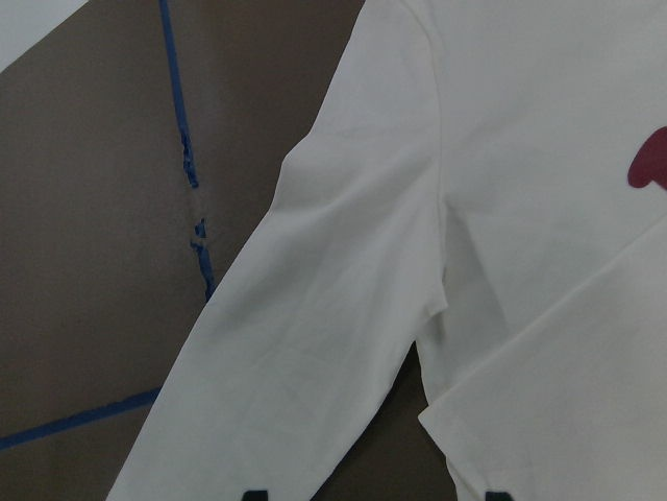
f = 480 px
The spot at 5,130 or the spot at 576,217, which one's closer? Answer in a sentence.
The spot at 576,217 sits closer.
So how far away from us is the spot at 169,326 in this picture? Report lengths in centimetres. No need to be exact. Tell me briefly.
Looks like 37 cm.
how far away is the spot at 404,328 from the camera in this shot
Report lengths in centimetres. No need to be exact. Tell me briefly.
28 cm.
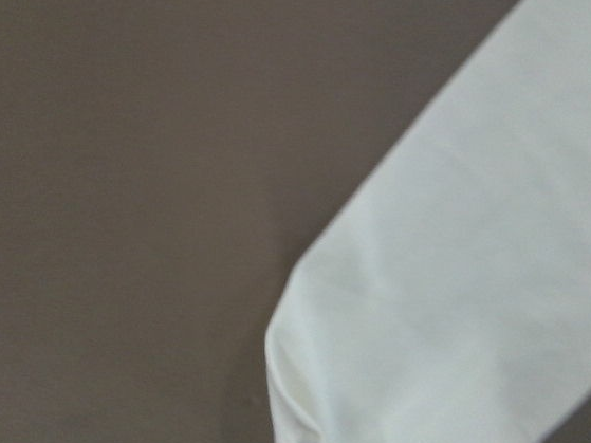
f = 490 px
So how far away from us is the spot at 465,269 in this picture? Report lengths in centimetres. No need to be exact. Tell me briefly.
Looks like 19 cm.
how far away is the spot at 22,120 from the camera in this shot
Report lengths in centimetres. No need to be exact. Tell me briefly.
16 cm.
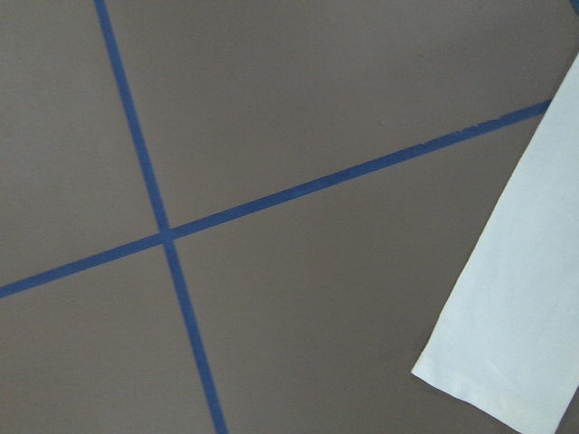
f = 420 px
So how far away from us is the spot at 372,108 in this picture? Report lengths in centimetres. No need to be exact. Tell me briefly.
Looks like 36 cm.
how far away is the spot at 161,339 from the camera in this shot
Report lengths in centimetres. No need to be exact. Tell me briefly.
36 cm.
